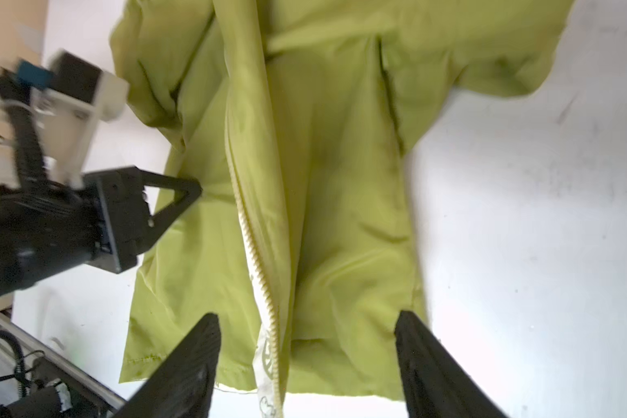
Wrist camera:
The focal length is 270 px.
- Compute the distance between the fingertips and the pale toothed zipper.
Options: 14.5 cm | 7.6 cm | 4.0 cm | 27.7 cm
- 7.6 cm
